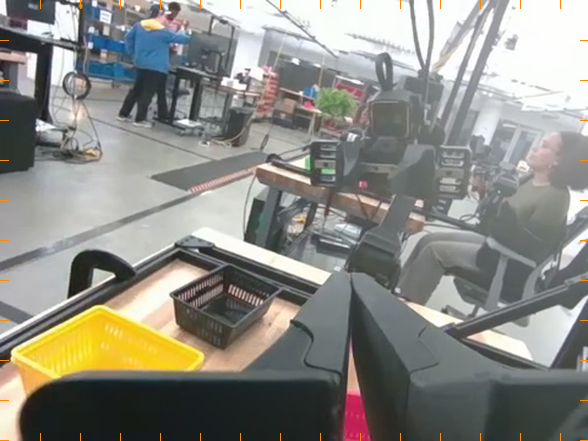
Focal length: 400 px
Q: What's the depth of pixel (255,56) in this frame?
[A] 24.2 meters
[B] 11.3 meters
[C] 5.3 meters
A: [C]
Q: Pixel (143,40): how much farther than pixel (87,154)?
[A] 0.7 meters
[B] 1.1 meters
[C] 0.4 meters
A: [A]
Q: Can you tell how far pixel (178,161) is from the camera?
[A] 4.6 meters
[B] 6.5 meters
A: [A]
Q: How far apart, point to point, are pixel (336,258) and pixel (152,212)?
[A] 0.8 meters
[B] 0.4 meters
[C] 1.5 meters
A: [C]
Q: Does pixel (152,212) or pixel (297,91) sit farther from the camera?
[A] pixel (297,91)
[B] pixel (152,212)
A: [A]
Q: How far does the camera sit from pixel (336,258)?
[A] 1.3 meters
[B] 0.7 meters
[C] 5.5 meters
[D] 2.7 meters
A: [D]
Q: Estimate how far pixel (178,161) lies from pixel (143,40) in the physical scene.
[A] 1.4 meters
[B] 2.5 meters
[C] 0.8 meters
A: [A]
